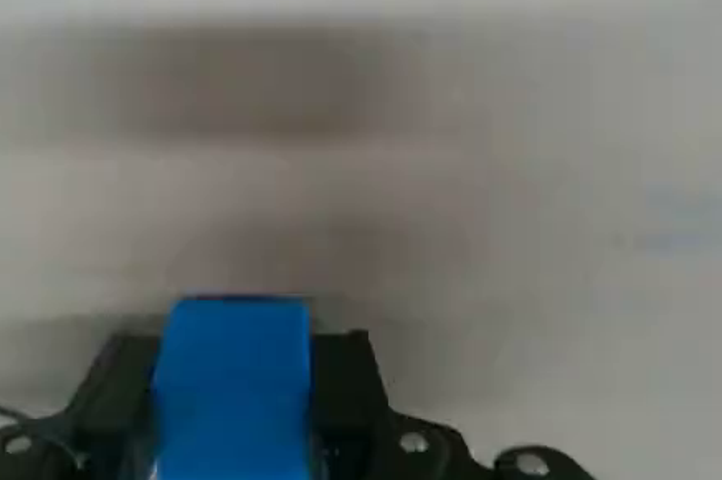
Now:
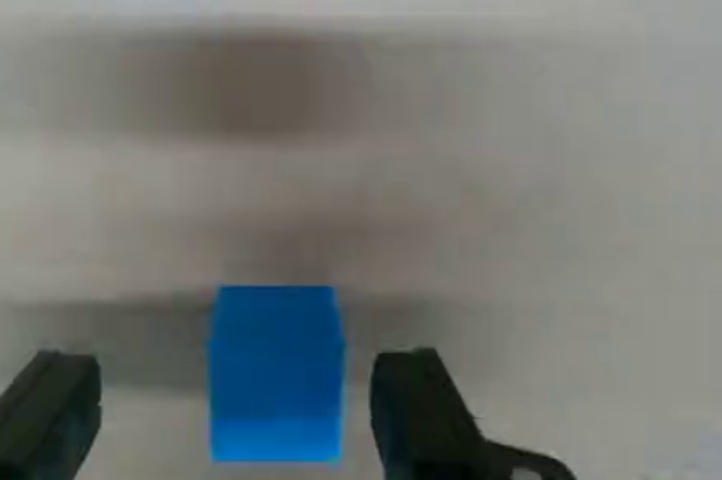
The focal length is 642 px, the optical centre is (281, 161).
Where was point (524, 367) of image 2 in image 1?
[482, 115]
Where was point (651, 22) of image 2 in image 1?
out of view
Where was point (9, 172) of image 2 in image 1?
out of view
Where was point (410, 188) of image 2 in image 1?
out of view
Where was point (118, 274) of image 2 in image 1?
out of view
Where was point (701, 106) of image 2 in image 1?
out of view
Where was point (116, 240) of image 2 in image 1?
out of view
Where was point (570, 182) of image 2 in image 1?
out of view
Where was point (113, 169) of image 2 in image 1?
out of view
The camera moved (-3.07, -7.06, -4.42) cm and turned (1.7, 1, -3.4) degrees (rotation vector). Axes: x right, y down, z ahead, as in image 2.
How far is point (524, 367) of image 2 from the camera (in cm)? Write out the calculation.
Same point in image 1: (482, 115)
Lens distortion: small
With the camera's turn undone = (482, 115) rotated by (-1.7, -1, 3.4) degrees = (471, 146)
Disparity in y = 146 - 367 = -221 px
Pixels from centre = 146 - 161 = -15 px
Depth = (focal length * move down - pixels from centre * move ahead) / disparity = (642 * (-7.06) - (-15) * (-4.42)) / (-221) = (-4532.52 - 66.3) / (-221) = -4598.82 / (-221) = 20.8 cm
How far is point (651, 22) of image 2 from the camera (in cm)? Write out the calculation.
Same point in image 1: out of view, so can't triangulate
Depth ≈ 17.8 cm
